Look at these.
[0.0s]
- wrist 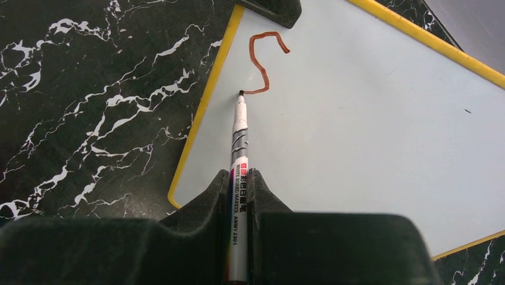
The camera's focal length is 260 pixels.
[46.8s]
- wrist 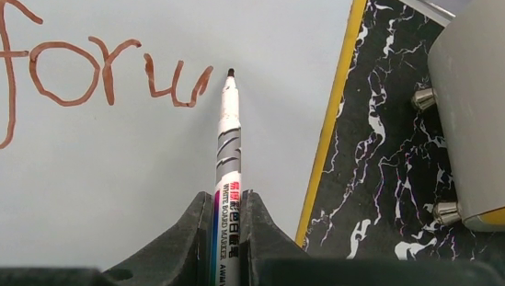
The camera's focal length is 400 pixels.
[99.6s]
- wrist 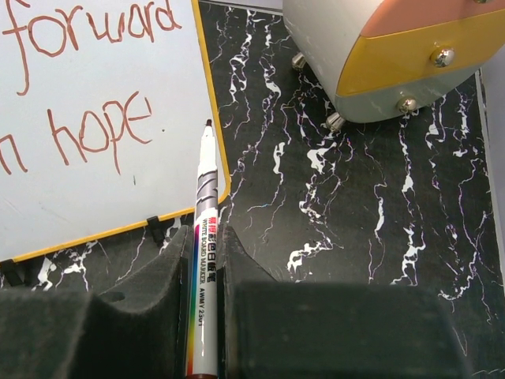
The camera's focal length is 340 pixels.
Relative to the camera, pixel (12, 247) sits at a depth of 341 mm.
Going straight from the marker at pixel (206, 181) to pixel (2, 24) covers 255 mm.
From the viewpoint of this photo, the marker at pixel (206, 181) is 156 mm away.
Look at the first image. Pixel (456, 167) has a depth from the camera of 230 mm.
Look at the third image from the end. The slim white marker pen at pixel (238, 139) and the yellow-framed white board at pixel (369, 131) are 120 mm apart.
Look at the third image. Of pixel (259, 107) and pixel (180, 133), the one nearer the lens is pixel (180, 133).
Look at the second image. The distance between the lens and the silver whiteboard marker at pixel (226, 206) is 132 mm.
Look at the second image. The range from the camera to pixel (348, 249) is 381 mm.
